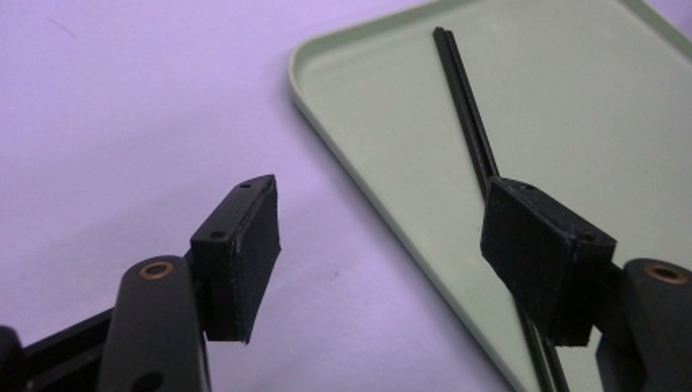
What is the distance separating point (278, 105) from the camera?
194 millimetres

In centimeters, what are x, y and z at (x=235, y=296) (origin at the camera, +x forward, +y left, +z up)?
(7.3, 2.2, -2.1)

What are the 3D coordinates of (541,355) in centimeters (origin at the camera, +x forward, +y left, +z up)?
(16.0, -9.0, -7.3)

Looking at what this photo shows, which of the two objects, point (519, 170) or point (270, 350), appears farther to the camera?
point (519, 170)

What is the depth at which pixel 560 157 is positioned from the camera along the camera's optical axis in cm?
22.6

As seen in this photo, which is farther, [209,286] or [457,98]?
[457,98]

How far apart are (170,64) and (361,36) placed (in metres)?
0.11

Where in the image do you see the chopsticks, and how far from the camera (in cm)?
(465, 98), 22.3 cm

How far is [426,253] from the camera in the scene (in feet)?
0.54

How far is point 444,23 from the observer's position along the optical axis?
0.845 feet

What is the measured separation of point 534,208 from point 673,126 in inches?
11.74

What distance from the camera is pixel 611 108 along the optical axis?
0.880ft

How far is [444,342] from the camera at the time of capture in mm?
159

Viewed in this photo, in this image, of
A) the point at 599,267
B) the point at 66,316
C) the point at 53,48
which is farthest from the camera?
the point at 53,48

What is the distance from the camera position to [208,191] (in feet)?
0.53

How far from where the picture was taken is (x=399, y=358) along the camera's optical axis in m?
0.15

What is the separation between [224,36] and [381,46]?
9.6 centimetres

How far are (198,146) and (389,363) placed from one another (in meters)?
0.13
